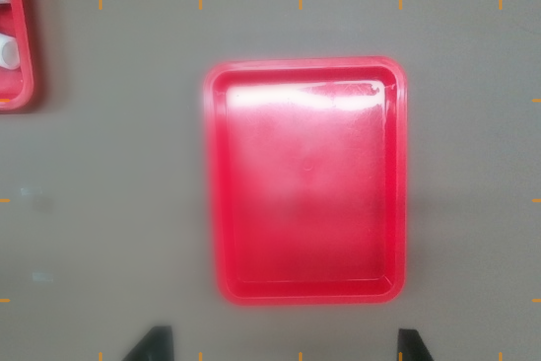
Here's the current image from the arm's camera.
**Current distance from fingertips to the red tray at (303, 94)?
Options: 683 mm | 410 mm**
410 mm

